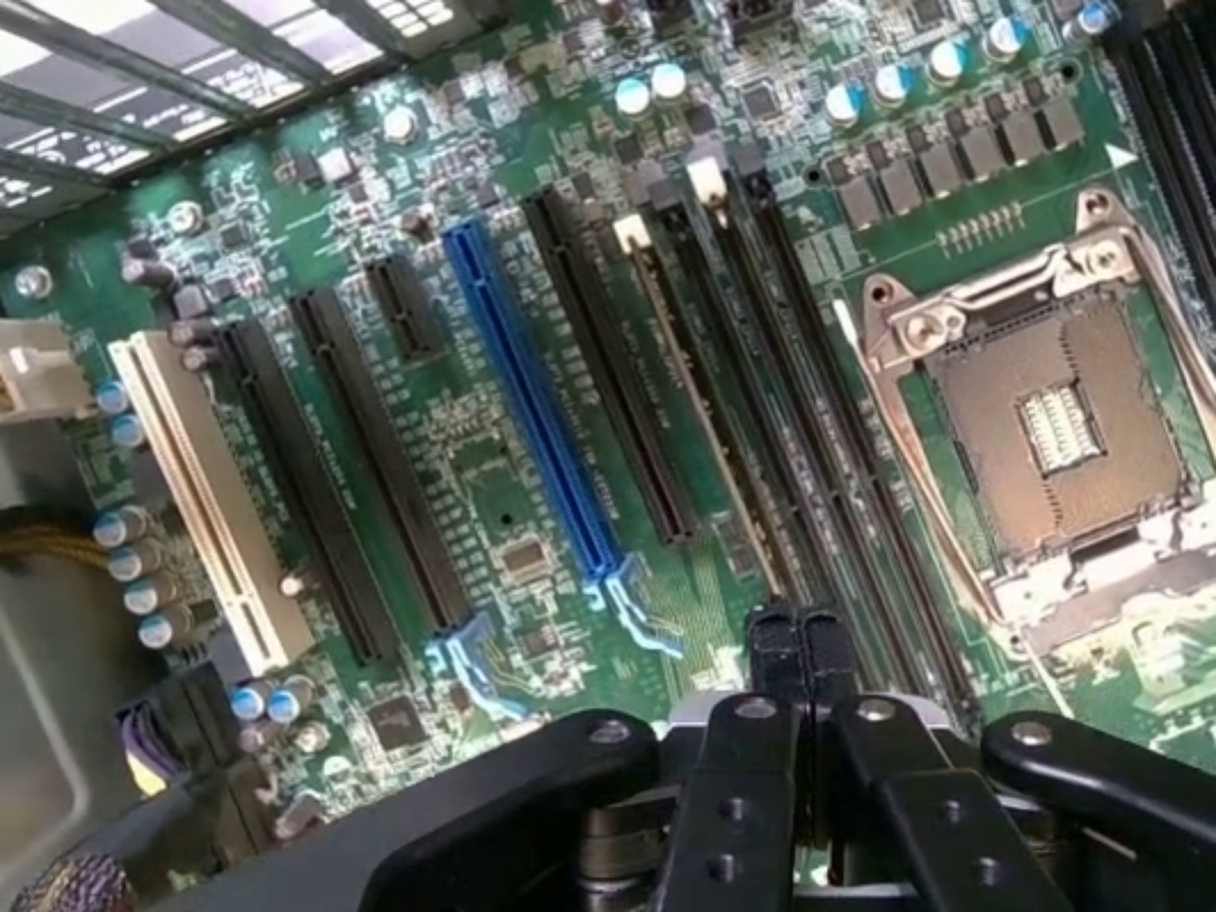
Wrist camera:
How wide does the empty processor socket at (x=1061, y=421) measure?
4.8 cm.
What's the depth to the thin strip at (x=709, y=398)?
22.0 cm.
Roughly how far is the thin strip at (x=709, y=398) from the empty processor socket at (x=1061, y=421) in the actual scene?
8.6 cm.
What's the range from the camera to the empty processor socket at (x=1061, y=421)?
22.0 cm.
